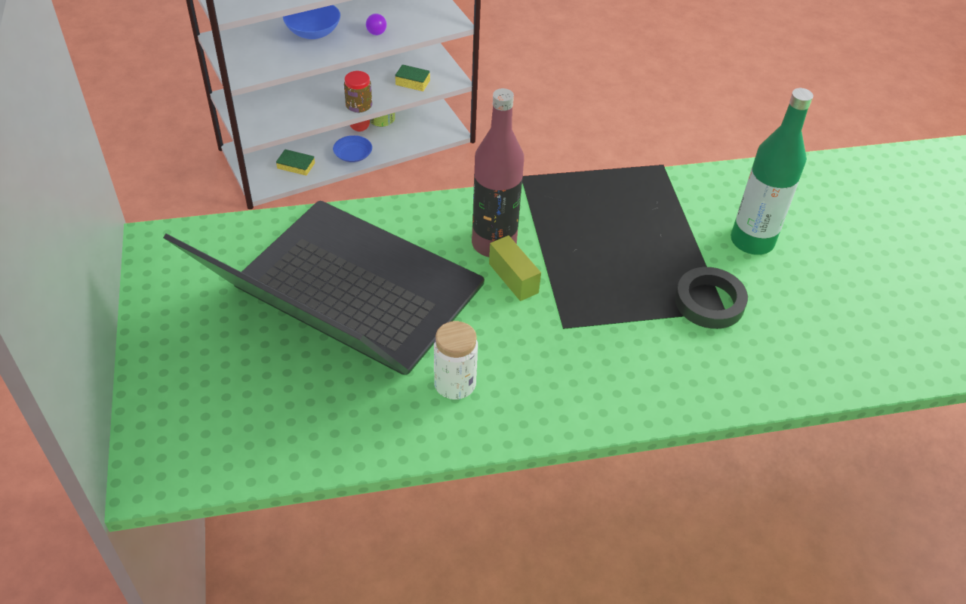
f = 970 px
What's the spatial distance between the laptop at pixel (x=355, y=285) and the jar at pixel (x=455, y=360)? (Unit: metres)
~0.28 m
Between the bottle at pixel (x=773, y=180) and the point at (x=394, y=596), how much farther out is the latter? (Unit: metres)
0.49 m behind.
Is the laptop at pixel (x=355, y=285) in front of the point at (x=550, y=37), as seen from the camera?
Yes.
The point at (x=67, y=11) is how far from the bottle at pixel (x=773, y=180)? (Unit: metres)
Looks like 2.75 m.
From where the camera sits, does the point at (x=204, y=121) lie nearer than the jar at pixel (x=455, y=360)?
No.
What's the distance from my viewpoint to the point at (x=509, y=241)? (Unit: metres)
The point at (x=509, y=241) sits about 1.57 m away.
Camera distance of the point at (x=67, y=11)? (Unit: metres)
Its depth is about 3.36 m.
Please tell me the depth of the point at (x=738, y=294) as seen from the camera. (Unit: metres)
Around 1.54 m.
